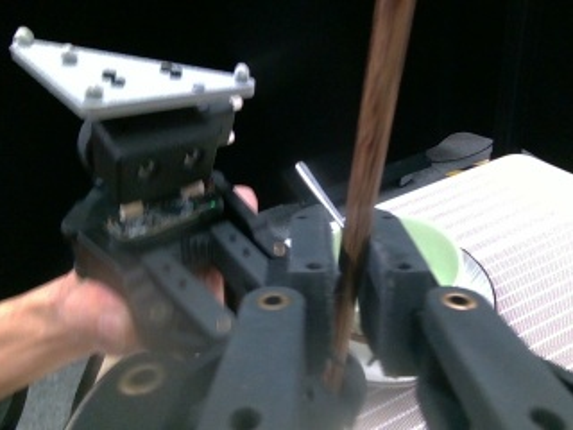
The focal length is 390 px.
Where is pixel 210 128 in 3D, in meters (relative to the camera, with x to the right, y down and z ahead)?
(-0.029, -0.034, 0.152)

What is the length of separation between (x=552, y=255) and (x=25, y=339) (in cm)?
44.4

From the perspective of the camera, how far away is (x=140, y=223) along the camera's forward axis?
15.2cm

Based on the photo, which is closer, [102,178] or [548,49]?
[102,178]

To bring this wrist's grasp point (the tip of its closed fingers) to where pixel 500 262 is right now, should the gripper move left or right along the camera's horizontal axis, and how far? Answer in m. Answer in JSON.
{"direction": "right", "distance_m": 0.202}

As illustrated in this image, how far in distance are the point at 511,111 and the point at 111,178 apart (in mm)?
1596

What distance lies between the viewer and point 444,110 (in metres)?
1.631

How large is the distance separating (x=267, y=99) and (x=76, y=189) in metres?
0.662

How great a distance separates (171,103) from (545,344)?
0.330m

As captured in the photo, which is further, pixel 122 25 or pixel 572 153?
pixel 572 153

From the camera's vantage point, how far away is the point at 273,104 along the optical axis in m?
1.317

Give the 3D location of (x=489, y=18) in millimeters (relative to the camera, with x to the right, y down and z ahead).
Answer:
(738, -712, 1362)

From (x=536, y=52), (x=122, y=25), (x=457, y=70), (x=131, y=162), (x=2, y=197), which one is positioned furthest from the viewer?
(x=457, y=70)

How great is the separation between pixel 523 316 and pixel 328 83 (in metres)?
1.166

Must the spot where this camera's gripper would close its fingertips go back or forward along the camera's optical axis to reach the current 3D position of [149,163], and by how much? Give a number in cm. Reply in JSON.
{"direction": "forward", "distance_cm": 2.9}

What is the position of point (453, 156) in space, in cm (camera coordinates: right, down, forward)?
(73.2, -25.5, 166.0)

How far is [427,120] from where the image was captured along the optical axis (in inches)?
63.84

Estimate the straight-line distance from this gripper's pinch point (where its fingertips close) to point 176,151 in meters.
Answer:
0.070

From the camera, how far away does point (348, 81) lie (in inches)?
54.31

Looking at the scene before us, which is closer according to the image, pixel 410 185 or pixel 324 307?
pixel 324 307

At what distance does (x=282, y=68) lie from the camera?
126.4 centimetres

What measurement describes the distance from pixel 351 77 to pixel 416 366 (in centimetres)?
142.1

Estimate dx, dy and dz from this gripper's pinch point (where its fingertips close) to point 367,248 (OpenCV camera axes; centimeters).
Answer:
(0.4, 0.2, -2.2)

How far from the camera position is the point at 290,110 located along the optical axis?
1.352 metres

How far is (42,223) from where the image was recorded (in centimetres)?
123.4

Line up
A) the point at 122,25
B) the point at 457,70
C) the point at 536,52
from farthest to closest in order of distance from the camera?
the point at 457,70 → the point at 536,52 → the point at 122,25

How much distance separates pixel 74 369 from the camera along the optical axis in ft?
4.111
